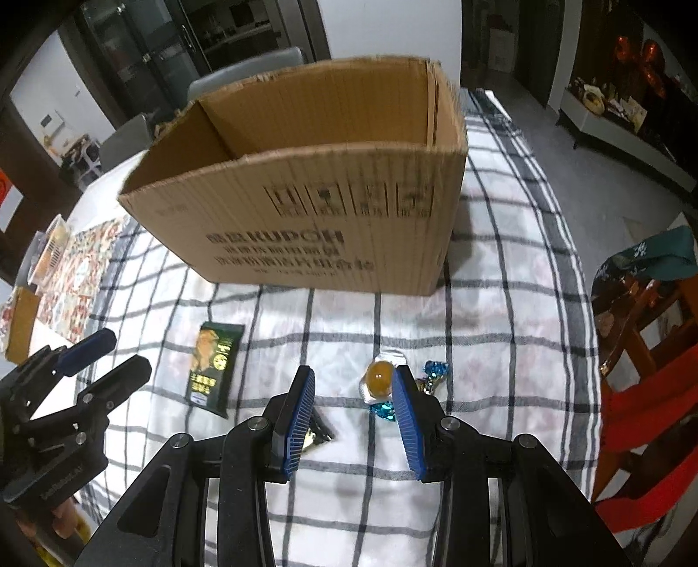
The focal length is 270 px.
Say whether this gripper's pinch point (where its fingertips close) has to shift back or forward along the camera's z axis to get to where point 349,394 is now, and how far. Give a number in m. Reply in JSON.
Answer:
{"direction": "forward", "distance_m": 0.076}

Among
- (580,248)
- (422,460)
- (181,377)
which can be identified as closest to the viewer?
(422,460)

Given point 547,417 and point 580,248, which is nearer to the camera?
point 547,417

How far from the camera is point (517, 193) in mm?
257

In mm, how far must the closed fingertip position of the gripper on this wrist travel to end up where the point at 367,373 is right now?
73

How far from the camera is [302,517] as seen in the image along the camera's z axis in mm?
165

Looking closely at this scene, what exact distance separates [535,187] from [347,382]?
31.4 centimetres

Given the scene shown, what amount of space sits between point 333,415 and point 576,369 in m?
0.220

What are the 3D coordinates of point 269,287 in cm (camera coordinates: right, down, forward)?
(-8.2, -1.3, 25.4)

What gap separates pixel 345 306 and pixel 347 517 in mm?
181

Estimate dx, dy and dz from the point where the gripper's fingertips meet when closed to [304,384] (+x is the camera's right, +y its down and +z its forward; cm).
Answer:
(-2.0, -0.4, -2.8)

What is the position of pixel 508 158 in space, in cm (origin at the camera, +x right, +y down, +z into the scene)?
(21.2, -19.5, 28.5)

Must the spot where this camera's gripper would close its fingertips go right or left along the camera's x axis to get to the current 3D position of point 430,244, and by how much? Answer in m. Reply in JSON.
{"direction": "right", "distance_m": 0.044}

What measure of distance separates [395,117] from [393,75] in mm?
44

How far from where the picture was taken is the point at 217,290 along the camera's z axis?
0.263 metres

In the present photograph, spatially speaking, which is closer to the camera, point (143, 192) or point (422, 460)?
point (422, 460)

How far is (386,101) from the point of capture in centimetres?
18.7

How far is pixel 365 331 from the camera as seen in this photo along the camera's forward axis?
223 mm

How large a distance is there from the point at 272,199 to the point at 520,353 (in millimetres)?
217

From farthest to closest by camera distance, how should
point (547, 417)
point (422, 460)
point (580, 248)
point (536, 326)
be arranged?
point (580, 248) > point (536, 326) > point (547, 417) > point (422, 460)

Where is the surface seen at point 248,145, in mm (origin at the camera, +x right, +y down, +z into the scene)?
(-116, -172, 247)

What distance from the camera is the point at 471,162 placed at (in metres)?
0.287

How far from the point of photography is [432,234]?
141mm

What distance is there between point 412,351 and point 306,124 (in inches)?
9.15

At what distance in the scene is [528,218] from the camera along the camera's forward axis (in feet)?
0.791

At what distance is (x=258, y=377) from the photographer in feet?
0.721

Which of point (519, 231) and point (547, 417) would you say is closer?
point (547, 417)
